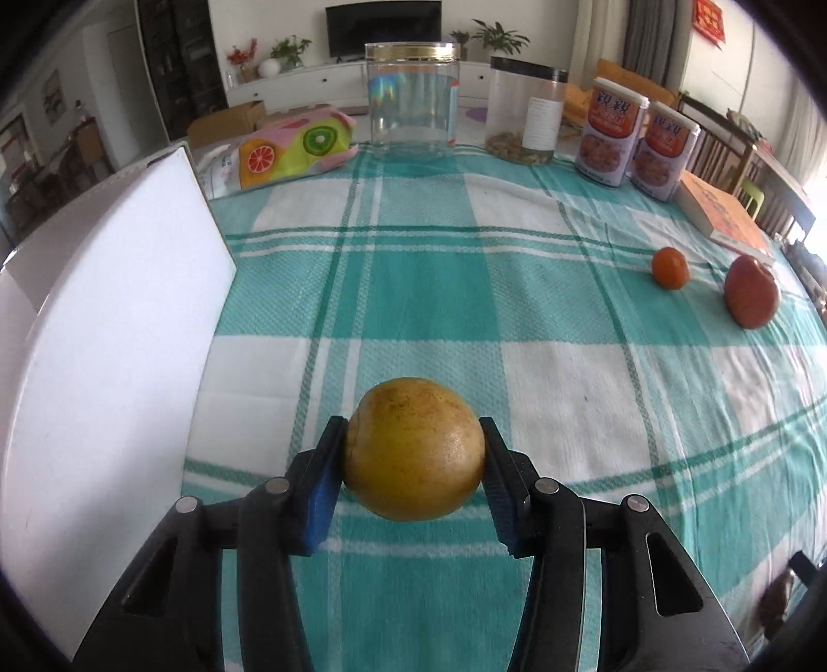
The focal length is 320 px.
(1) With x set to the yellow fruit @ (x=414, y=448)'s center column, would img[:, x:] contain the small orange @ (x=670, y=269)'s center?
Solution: Yes.
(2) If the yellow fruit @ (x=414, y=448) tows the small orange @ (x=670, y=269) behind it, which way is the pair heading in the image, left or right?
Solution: Left.
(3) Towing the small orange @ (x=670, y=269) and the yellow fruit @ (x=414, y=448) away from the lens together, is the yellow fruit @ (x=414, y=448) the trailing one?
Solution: Yes.
